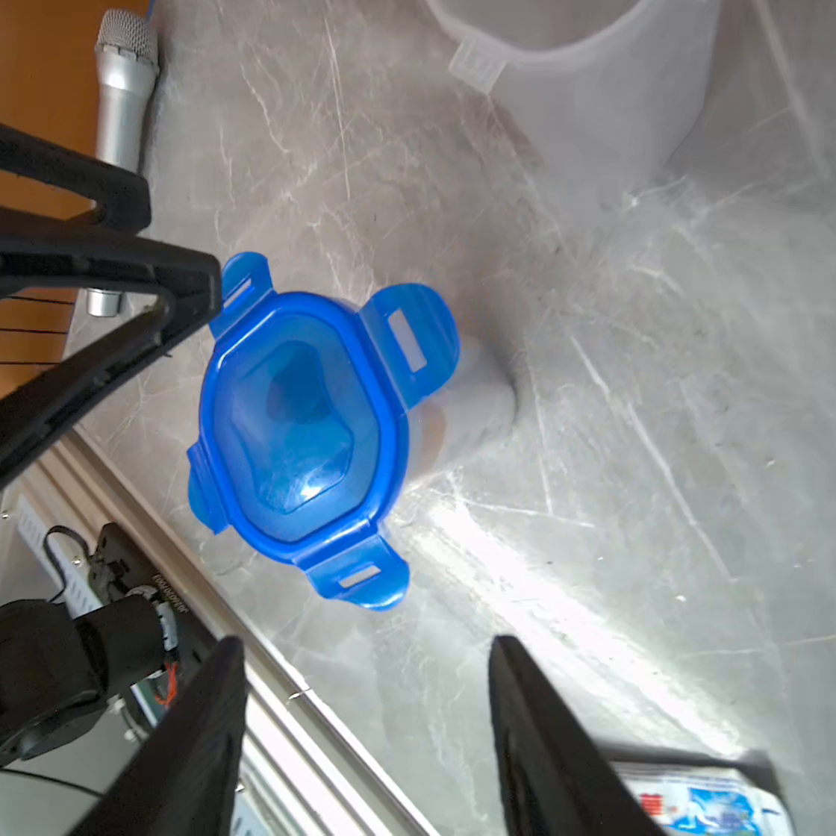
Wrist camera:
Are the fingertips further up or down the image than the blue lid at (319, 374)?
Down.
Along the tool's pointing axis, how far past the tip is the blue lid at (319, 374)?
8.3 cm.
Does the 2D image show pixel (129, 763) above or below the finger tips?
Below.
